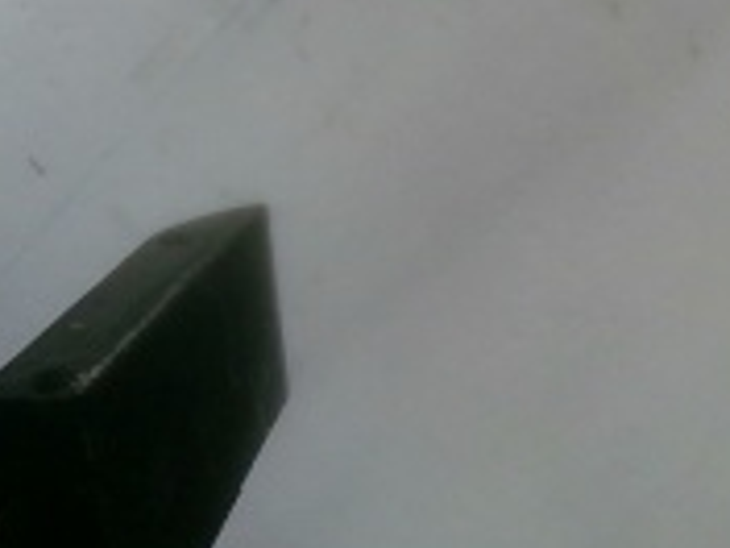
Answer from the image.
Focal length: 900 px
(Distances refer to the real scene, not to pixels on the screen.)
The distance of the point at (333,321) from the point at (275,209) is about 3 centimetres.
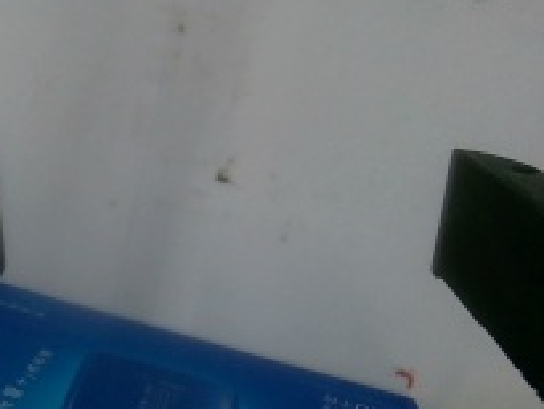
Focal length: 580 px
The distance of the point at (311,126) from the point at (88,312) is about 15 centimetres.
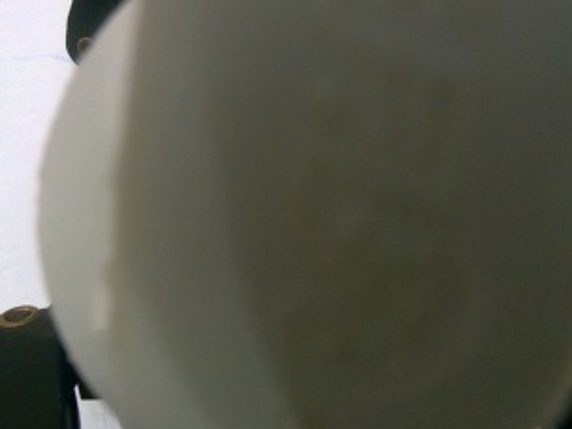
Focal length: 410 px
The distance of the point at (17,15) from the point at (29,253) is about 17 centimetres.
